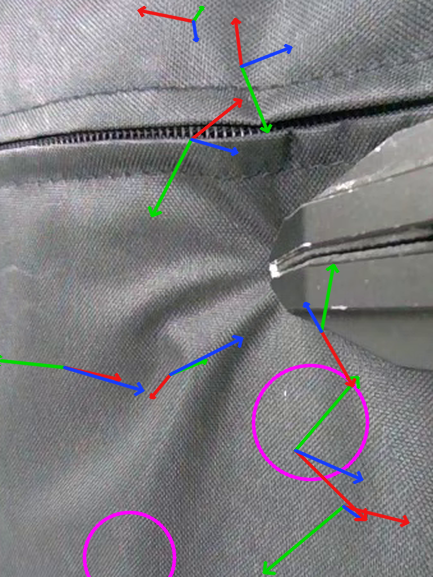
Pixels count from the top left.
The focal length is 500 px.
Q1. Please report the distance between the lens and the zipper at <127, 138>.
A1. Around 106 mm

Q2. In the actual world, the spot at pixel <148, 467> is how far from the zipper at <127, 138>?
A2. Around 71 mm

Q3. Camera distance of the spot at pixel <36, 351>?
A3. Around 130 mm

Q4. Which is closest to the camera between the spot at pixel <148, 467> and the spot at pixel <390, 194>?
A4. The spot at pixel <390, 194>

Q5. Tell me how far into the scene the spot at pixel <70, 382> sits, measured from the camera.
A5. Around 125 mm

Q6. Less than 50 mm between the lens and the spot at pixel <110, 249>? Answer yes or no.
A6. No

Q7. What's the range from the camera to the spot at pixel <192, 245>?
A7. Around 106 mm

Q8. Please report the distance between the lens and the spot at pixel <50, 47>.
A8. Around 120 mm

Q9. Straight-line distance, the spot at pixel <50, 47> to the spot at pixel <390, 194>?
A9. Around 93 mm

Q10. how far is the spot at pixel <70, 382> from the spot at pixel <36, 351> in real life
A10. Around 13 mm

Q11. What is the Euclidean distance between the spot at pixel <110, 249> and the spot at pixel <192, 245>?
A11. Around 21 mm

